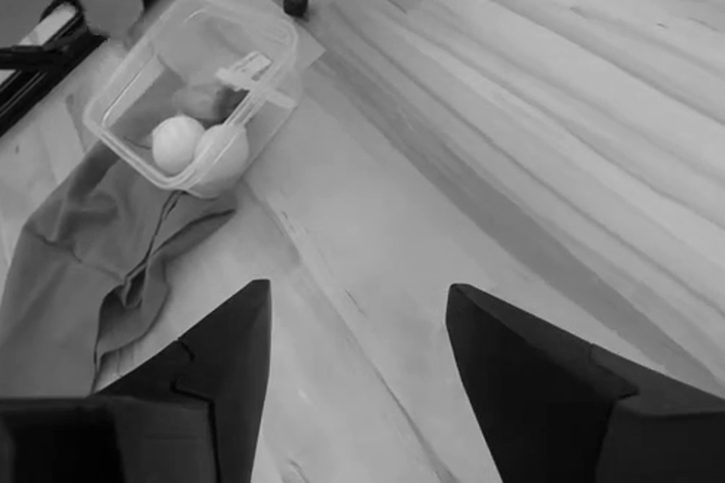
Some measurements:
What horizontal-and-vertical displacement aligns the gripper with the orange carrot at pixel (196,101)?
0.111m left / 0.006m up.

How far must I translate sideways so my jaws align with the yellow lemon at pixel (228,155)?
0.074m left.

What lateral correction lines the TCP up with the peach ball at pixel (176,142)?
0.124m left.

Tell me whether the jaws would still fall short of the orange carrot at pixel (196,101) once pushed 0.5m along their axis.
No.

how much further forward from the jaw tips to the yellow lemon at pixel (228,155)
About 0.292m.

